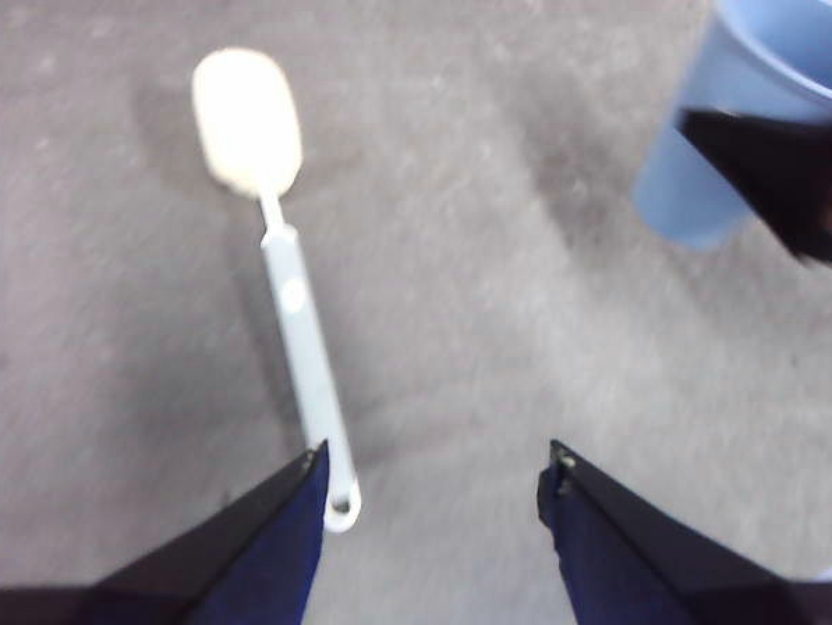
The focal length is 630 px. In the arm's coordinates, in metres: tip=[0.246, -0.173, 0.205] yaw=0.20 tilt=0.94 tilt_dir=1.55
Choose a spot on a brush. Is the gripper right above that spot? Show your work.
Brush: at (297, 307)
Spot straight below the gripper: (316, 606)
Error right in the image ≈ -0.027 m
Error up in the image ≈ 0.142 m
Image right, in the arm's axes = (cos(yaw), sin(yaw)) = (cos(0.20), sin(0.20)) = (0.980, 0.199)
Image up, in the arm's axes = (-sin(yaw), cos(yaw)) = (-0.199, 0.980)
Move = error right × image right + error up × image up = -0.027 × (0.980, 0.199) + 0.142 × (-0.199, 0.980) = (-0.055, 0.134) m
New position = tip + move = (0.246, -0.173) + (-0.055, 0.134) = (0.191, -0.039) m
Distance to move = √((-0.055)² + 0.134²) = 0.145 m
Lined up (within 0.02 m)? 0.145 ≥ 0.02, so no
